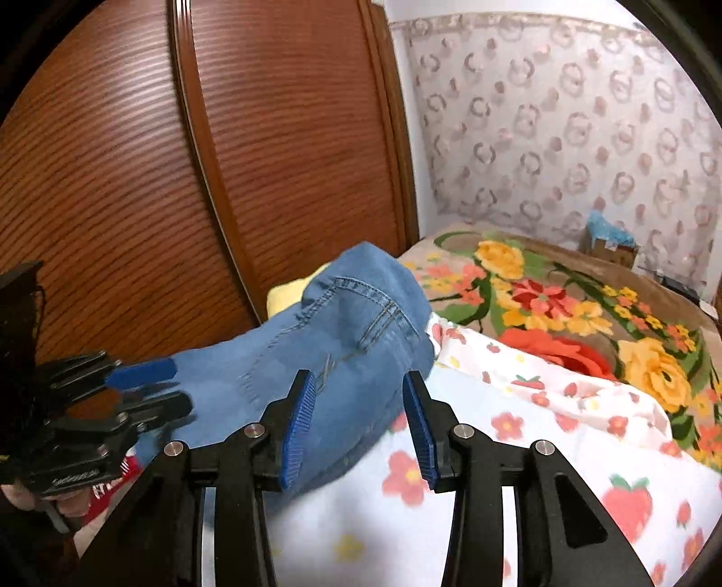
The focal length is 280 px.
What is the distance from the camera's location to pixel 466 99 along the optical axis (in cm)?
135.8

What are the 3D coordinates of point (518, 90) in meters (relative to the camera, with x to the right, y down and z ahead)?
(0.944, -1.307, 1.104)

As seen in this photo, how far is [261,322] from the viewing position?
748mm

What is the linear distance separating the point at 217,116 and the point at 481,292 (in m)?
0.839

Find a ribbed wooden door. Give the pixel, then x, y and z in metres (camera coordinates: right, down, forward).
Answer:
[229, 180], at (-0.291, -0.297, 0.556)

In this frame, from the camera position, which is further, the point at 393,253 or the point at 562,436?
the point at 393,253

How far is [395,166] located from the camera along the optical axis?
98.7 centimetres

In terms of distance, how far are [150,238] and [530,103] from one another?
1.897m

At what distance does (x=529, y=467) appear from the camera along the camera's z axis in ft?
0.221

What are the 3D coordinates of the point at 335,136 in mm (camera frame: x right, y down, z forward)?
(-70, -524, 742)

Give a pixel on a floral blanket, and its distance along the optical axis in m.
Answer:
(564, 307), 0.685 m

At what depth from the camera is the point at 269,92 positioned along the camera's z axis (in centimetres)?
53.3

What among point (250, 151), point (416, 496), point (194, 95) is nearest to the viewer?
point (416, 496)

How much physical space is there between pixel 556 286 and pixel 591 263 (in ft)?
1.009

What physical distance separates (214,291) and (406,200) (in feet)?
2.702

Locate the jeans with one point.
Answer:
(352,343)

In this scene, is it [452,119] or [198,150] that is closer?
[198,150]

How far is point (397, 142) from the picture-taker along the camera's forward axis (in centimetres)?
94.6

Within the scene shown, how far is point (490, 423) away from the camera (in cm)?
23.4

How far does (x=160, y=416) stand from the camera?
113mm
